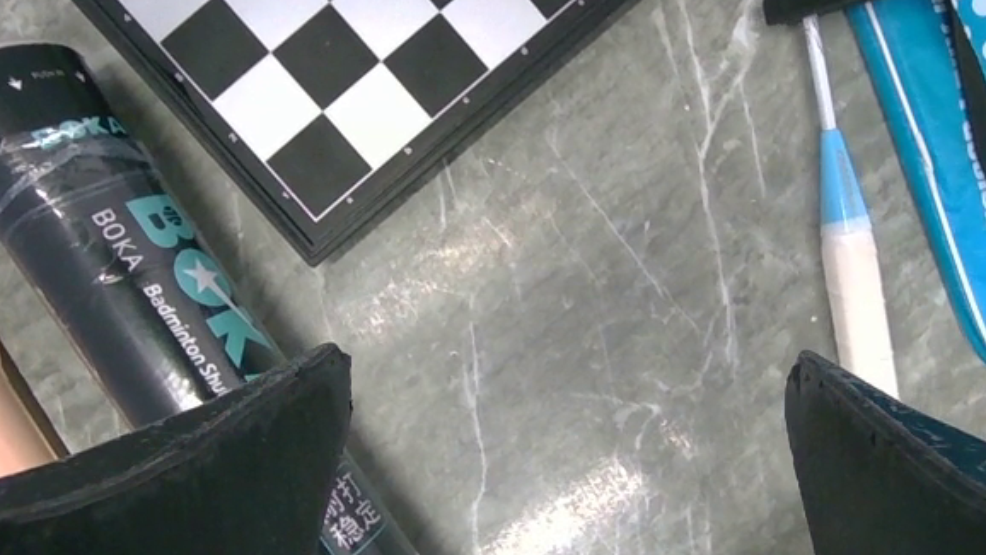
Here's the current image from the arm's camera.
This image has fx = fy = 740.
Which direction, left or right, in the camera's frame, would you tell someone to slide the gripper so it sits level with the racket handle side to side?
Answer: Right.
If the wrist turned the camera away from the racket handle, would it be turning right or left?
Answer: Left.
